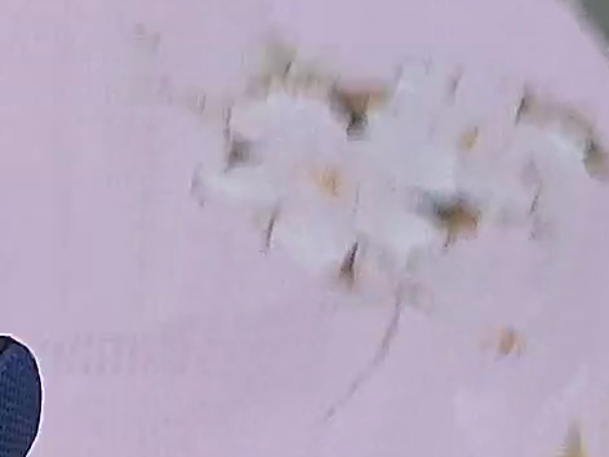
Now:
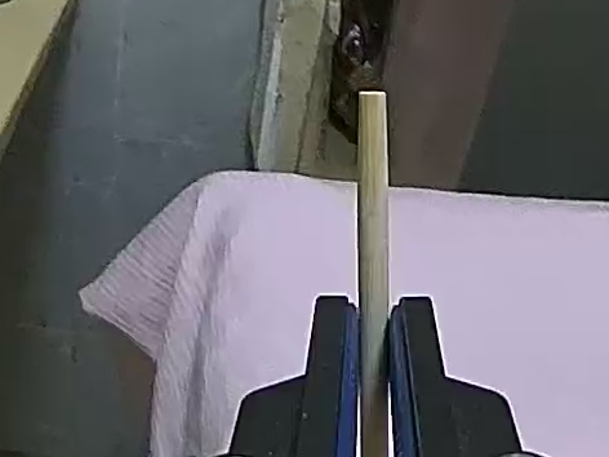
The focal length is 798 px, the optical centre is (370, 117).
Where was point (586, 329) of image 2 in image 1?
out of view
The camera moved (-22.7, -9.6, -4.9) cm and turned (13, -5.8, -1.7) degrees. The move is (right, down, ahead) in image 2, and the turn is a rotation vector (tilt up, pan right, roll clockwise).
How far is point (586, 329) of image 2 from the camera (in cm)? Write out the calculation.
In image 1: out of view, so can't triangulate
Depth ≈ 42.2 cm
